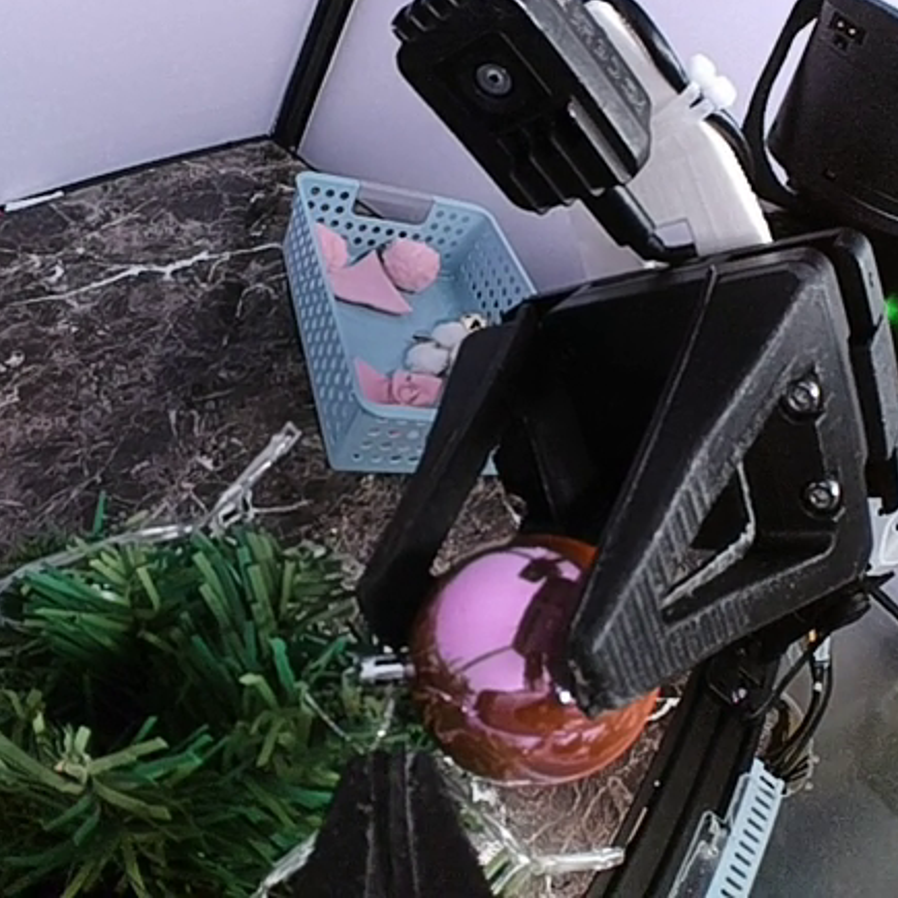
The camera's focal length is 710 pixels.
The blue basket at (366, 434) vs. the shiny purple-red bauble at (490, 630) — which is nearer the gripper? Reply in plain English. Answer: The shiny purple-red bauble is nearer.
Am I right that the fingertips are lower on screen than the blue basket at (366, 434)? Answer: Yes.
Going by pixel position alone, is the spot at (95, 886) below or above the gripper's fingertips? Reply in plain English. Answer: In the image, the spot at (95, 886) is below the gripper's fingertips.
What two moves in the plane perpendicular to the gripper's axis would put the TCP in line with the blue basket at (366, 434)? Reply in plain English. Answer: Shift 1.1 cm to the left and 12.7 cm down.
